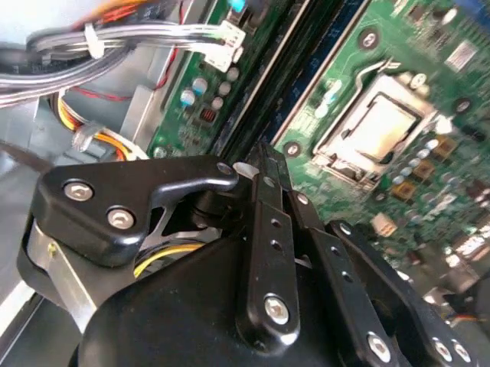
When adding a border on one side to centre the CPU socket, which side gets the border, left or right?
A) left
B) right
B
If the arm reached for the image centre instead of the CPU socket, which way would it need to shift to reach the CPU socket, right or left?
A) right
B) left
A
Is the motherboard at x=383, y=138 closer to the left or right edge of the photo?
A) left
B) right
B
